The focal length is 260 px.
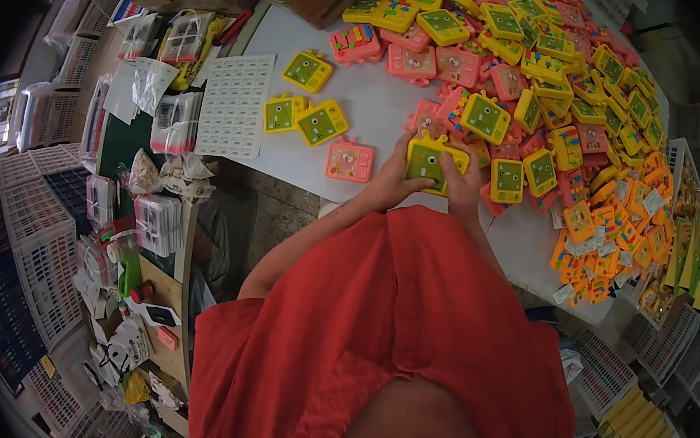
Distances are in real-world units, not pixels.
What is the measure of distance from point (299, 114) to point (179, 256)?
0.610 metres

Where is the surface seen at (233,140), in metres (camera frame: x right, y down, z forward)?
(-0.312, -0.215, 0.623)

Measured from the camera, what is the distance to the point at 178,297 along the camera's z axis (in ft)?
2.481

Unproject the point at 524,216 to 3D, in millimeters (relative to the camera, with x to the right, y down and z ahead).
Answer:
(467, -15, 580)

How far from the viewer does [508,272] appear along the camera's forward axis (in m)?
0.629

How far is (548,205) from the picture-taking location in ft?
1.779

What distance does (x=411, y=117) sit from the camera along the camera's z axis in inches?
21.65

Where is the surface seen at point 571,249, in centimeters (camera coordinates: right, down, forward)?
(61.0, 6.9, 51.4)

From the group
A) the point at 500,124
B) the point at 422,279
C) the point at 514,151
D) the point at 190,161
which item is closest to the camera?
the point at 422,279

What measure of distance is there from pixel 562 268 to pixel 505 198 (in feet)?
1.006

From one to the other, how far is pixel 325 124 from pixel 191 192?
1.464 feet

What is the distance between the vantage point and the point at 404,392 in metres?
0.162

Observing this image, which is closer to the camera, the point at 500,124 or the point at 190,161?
the point at 500,124

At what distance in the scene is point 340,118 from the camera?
0.553m

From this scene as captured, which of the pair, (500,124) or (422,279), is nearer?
(422,279)

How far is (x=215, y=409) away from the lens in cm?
14.6

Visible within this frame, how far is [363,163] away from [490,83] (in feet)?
1.189

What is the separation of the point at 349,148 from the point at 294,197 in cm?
85.8

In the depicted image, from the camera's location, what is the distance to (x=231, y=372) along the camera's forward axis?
0.580ft

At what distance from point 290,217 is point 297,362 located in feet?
4.176

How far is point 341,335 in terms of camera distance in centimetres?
19.2

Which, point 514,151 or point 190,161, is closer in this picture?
point 514,151

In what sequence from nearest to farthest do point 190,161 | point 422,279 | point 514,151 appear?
point 422,279 < point 514,151 < point 190,161
